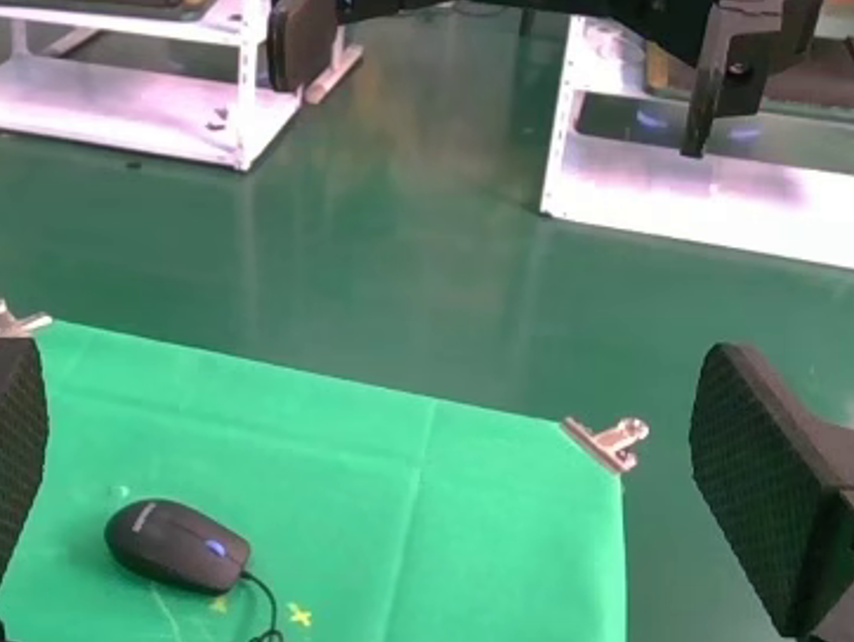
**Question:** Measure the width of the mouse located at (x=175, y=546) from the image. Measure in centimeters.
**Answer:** approx. 5.1 cm

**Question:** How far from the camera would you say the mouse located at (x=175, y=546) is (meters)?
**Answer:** approx. 0.703 m

